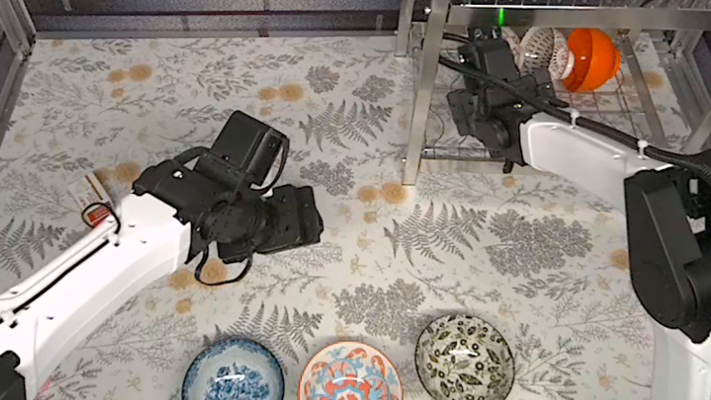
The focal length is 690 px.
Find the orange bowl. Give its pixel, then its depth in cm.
(597, 54), 106.4 cm
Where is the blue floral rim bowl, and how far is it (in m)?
(233, 390), 0.839 m
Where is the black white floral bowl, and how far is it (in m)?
(465, 364), 0.861 m
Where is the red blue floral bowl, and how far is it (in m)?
(350, 396), 0.838 m
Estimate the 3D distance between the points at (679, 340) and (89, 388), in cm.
66.6
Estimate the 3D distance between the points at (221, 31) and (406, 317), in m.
0.623
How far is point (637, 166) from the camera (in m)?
0.590
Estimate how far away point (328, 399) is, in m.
0.833
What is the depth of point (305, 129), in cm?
110.9
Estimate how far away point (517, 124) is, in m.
0.737
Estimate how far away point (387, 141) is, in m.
1.095
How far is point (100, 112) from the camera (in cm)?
113.1
